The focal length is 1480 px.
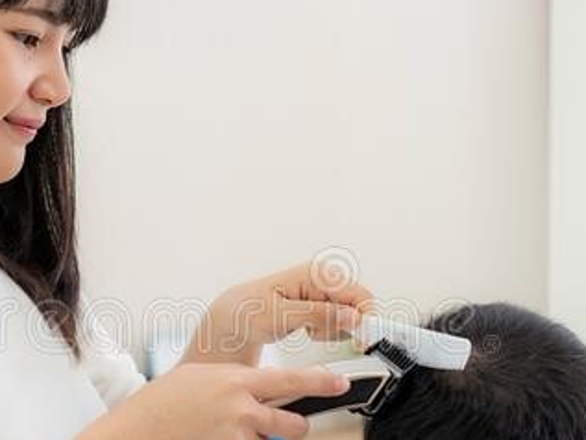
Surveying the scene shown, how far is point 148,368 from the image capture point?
2.52 meters

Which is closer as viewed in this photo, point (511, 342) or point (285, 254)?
point (511, 342)

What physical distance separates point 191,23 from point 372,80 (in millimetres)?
500

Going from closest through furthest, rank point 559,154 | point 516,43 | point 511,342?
point 511,342 → point 559,154 → point 516,43

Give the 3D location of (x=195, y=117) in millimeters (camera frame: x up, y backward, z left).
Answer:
(189, -2738, 181)

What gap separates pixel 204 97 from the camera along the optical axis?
2.75 m

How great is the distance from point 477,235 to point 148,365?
1065 mm

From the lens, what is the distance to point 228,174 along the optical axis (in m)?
2.80

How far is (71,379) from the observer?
4.02 feet

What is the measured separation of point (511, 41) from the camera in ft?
11.1

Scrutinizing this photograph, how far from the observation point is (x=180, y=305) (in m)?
2.72

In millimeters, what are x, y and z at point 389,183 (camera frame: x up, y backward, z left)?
(75, -3120, -200)

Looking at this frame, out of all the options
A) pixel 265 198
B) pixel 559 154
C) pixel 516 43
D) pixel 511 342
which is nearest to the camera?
pixel 511 342

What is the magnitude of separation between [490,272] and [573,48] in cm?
105

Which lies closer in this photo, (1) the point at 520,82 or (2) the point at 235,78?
(2) the point at 235,78

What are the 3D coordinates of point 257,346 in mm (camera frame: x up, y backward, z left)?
(-115, -1336, 32)

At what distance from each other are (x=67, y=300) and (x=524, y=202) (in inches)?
90.1

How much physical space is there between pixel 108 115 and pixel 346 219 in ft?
2.09

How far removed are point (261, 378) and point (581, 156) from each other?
4.82 ft

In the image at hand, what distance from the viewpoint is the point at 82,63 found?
255 centimetres

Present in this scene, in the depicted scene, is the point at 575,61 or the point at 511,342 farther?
the point at 575,61

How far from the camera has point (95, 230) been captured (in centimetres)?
259

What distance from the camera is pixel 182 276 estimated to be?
2.73 metres
